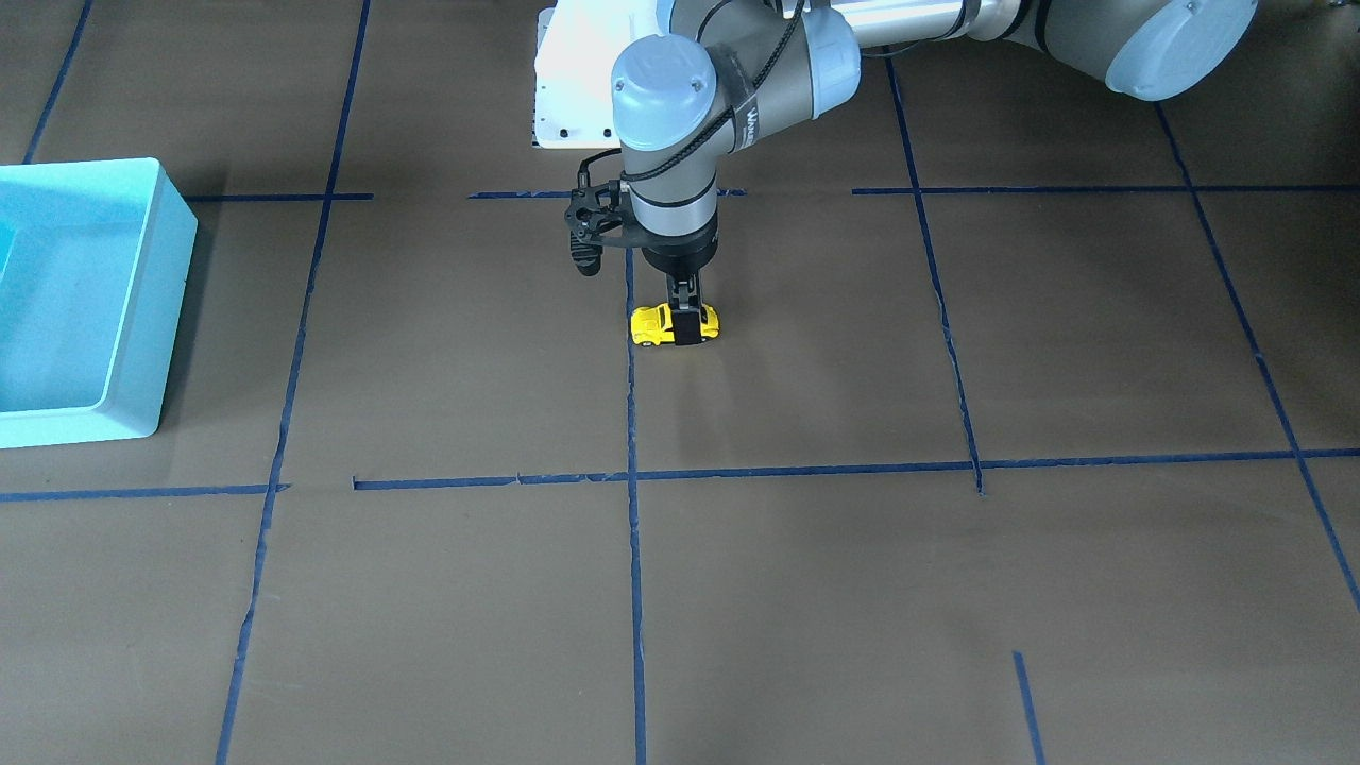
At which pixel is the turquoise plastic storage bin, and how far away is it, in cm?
(96, 255), 91.8 cm
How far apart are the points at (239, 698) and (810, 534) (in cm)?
60.4
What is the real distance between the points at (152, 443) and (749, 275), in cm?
72.5
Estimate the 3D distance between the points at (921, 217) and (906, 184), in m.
0.054
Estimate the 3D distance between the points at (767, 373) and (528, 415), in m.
0.292
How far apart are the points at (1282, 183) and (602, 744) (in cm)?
119.6
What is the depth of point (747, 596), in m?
0.786
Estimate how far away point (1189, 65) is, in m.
0.666
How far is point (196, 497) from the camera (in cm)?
80.6
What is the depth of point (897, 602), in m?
0.787
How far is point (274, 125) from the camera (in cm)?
101.8
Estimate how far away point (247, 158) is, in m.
0.993
